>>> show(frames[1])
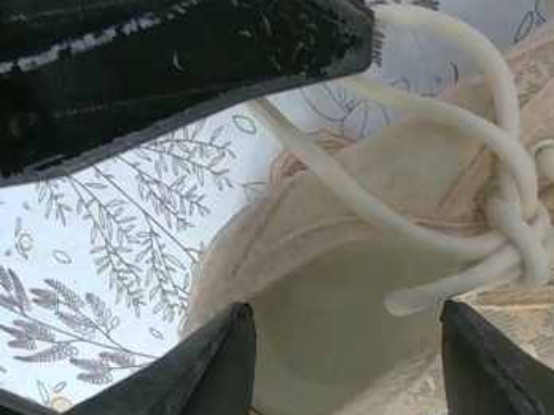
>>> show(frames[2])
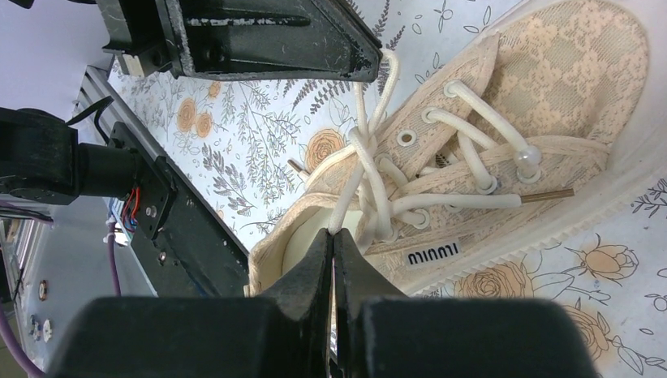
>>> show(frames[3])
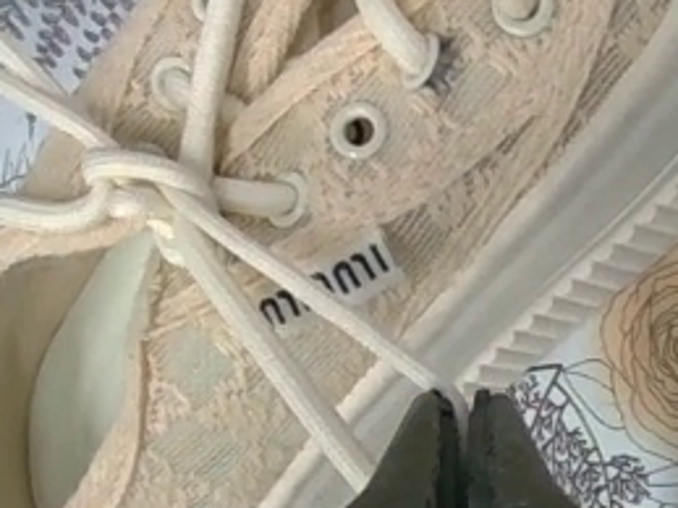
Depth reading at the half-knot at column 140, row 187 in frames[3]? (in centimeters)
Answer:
It's 17.9 centimeters away.
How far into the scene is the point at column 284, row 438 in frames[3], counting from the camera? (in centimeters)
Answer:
17.9 centimeters.
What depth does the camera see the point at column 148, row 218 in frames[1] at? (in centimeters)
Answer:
About 25.5 centimeters from the camera.
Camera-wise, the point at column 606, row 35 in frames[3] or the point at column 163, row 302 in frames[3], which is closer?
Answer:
The point at column 606, row 35 in frames[3] is nearer.
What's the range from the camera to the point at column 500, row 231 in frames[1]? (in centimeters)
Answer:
Roughly 14.4 centimeters.
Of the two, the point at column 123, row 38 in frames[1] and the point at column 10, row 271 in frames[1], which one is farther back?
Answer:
It would be the point at column 10, row 271 in frames[1].
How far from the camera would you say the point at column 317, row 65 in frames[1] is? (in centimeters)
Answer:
14.5 centimeters or so.
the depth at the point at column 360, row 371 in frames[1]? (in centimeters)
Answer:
That's 16.3 centimeters.
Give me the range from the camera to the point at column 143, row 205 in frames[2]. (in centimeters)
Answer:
Roughly 42.6 centimeters from the viewpoint.
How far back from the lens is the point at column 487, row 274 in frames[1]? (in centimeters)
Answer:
It's roughly 14.4 centimeters from the lens.
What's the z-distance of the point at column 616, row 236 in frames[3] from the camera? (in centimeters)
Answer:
Around 17.0 centimeters.
